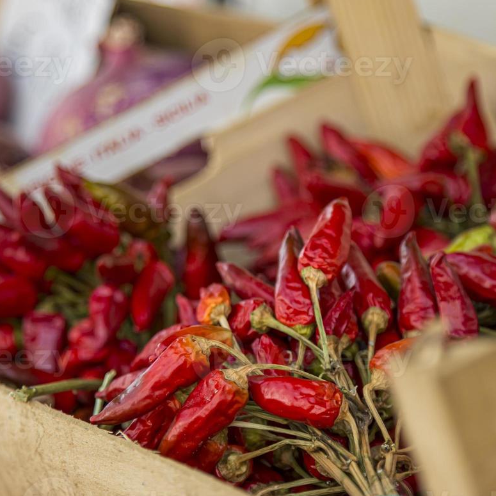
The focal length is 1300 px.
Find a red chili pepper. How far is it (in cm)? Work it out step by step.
Location: (158, 381)
Edge pixels: (94, 423), (205, 346)
Apparent size = sqrt((205 - 94)^2 + (423 - 346)^2) = 135 px
Physical size ≈ 4.2 cm
Distance = focal length * physical size / apparent size = 1300 * 4.2 / 135 = 40.4 cm
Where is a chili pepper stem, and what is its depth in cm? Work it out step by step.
Location: (54, 388)
Edge pixels: (10, 395), (100, 382)
Apparent size = sqrt((100 - 10)^2 + (395 - 382)^2) = 91 px
Physical size ≈ 3.0 cm
Distance = focal length * physical size / apparent size = 1300 * 3.0 / 91 = 42.9 cm
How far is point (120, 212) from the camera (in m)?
0.484
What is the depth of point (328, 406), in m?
0.389
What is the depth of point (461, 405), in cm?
32.9
